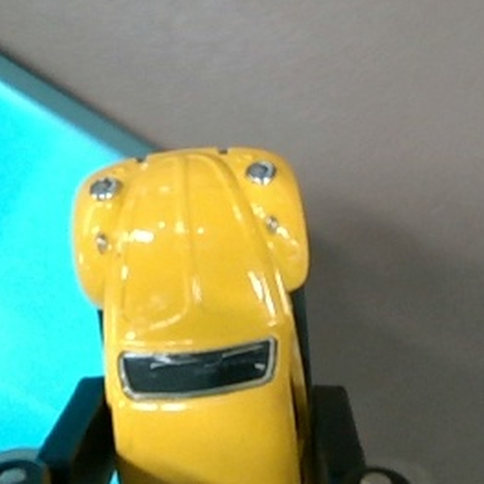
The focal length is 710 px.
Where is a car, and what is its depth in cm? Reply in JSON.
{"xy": [200, 374], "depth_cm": 13.3}
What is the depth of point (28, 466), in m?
0.12
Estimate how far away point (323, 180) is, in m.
0.29
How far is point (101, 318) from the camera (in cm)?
15.3
